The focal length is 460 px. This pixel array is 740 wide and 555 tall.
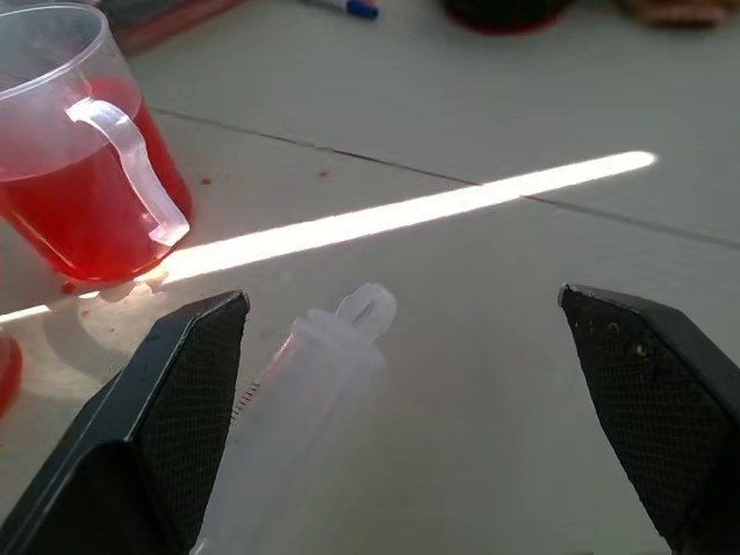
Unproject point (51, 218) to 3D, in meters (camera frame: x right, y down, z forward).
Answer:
(-0.146, -0.027, 0.206)

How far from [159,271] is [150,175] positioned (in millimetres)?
57

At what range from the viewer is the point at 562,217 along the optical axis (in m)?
0.249

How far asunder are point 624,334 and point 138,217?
22.4cm

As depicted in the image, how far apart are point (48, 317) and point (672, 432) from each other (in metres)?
0.280

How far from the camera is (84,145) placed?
0.194 m

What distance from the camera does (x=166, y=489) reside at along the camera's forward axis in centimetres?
6.0

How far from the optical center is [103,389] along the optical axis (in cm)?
6.2

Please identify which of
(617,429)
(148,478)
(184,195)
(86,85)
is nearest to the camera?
(148,478)

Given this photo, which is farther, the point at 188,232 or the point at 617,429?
the point at 188,232

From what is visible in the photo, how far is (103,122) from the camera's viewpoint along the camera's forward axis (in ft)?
0.634

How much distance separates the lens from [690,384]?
0.062 m

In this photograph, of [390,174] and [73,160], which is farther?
[390,174]

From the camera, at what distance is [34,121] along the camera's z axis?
7.09 inches

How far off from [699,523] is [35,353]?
271mm

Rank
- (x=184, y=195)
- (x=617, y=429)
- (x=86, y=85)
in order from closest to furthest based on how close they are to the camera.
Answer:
(x=617, y=429)
(x=86, y=85)
(x=184, y=195)

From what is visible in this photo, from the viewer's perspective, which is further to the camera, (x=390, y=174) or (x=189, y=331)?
(x=390, y=174)

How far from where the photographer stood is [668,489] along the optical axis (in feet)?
0.221

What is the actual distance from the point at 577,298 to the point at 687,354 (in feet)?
0.107

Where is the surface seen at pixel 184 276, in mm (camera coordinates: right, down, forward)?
(-102, 0, 249)

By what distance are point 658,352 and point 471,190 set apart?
0.209 m

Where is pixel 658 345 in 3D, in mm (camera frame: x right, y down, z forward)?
(43, 10, 69)

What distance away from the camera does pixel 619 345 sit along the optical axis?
0.079m
